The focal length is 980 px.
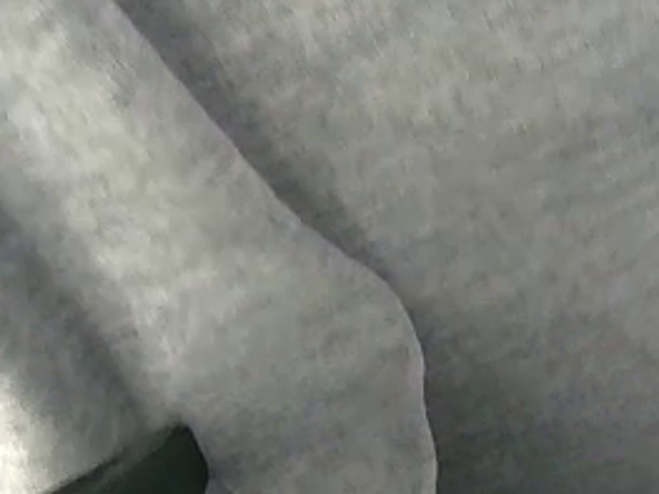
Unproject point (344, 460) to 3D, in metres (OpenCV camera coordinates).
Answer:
(0.002, 0.031, 0.140)

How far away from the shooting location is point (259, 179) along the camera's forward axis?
0.12 metres

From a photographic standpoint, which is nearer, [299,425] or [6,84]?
[6,84]

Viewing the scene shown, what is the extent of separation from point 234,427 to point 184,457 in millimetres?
10

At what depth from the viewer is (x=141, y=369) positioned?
0.447 feet

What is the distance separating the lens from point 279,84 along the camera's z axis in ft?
0.40

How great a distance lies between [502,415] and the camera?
147 millimetres

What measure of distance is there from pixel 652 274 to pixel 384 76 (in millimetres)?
46

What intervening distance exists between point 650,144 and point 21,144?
76mm

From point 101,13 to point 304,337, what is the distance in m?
0.05

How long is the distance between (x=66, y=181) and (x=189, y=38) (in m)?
0.02

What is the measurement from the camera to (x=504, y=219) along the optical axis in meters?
0.13

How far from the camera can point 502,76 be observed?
0.12 metres

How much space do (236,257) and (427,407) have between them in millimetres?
41

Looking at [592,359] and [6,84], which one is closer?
[6,84]

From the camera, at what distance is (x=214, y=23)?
0.12m

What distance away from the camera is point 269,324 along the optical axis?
0.428 feet

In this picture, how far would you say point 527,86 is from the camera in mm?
120

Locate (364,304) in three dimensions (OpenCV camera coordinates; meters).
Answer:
(0.005, 0.008, 0.132)

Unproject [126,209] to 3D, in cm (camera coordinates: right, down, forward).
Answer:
(-2.4, -0.4, 12.4)
